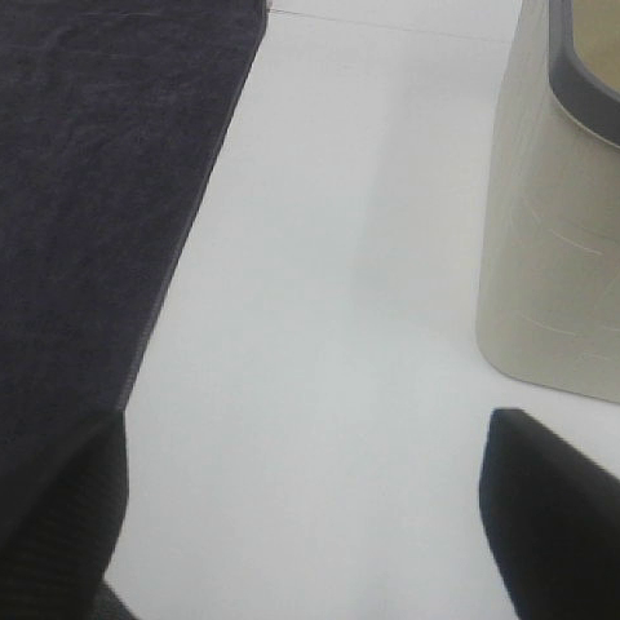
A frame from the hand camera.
[INFO] lateral gap from the gripper to the beige bin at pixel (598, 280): 154 mm to the right
[INFO] depth reading for the beige bin: 332 mm
